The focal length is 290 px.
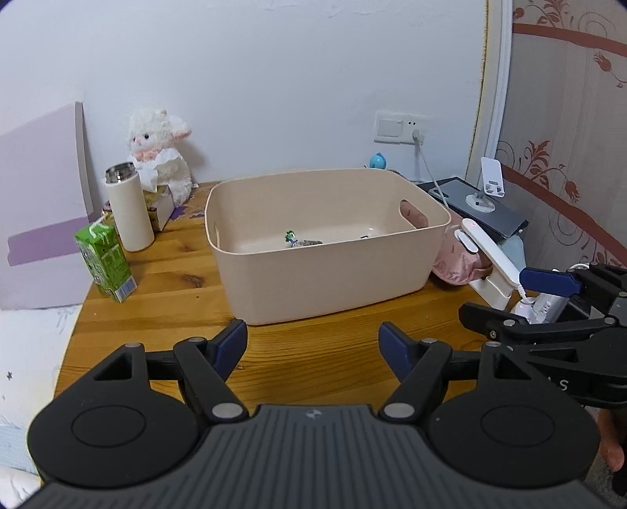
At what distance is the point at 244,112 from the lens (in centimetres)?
64.9

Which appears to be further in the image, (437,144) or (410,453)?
(437,144)

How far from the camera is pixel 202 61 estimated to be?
542mm

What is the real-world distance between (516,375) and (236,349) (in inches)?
4.58

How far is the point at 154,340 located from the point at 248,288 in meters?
0.15

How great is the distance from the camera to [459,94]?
0.75 meters

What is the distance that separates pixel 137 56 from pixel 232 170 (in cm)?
40.8

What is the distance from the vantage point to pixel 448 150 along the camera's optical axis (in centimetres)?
86.9

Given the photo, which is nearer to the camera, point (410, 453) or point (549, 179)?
point (410, 453)

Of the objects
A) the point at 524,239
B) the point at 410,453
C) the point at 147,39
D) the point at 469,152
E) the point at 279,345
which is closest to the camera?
the point at 410,453

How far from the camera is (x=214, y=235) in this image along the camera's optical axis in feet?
1.13

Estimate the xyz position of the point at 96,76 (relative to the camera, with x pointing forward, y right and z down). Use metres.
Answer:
(0.462, -0.535, -0.435)

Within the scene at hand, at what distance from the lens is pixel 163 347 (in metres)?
0.31

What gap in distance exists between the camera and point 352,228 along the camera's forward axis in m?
0.52

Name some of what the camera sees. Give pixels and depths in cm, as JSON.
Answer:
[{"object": "plush lamb", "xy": [161, 157], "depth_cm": 53.5}, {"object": "green juice carton", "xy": [106, 262], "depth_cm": 32.1}, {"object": "white flask", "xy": [129, 208], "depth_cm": 41.7}, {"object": "beige plastic bin", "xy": [325, 274], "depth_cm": 30.8}, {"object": "wooden table", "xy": [165, 282], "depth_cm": 40.3}]

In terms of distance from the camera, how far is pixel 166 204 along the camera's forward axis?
54.8 centimetres

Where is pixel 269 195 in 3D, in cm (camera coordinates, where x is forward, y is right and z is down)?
(45.0, -7.2, -9.3)

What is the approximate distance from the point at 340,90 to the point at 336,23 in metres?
0.19
